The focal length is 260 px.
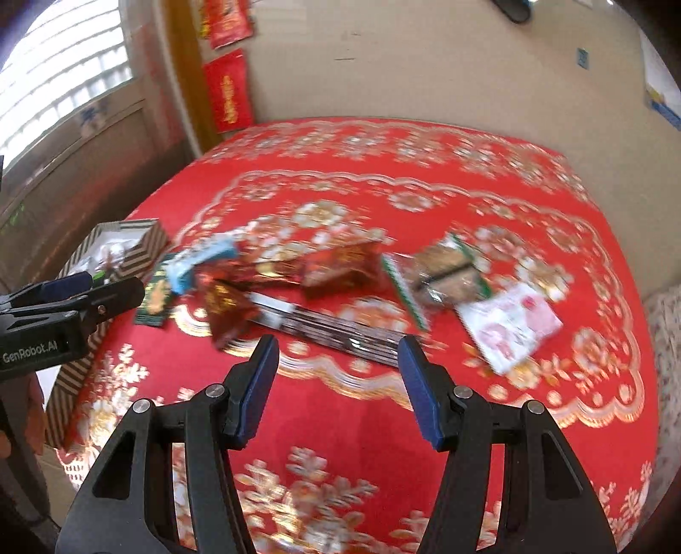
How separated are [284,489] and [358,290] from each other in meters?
0.159

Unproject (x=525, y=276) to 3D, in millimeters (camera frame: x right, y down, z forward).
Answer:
(174, -2, 198)

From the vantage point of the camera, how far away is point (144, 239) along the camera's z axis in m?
0.255

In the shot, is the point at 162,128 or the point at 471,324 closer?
the point at 471,324

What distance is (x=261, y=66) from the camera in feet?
1.674

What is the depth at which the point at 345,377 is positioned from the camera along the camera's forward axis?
0.549 feet

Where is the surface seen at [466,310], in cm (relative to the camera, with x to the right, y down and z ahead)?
(9.8, 2.4, 18.1)

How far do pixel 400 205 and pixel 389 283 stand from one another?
127 mm

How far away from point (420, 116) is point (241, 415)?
64.0cm

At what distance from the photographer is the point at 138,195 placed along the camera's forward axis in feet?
1.845

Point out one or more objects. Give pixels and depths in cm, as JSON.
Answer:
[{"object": "pale pink packet", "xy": [511, 328], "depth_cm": 15.4}, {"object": "long dark bar", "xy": [336, 333], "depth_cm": 18.0}]

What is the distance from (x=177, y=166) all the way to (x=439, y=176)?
759 mm

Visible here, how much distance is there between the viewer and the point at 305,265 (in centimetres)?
21.5

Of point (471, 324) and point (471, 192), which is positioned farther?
point (471, 192)

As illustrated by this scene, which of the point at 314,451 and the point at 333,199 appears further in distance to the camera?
the point at 333,199

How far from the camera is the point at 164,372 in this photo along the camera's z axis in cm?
17.8

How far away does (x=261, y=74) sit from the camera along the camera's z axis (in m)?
0.530

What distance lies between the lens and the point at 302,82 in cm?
52.5
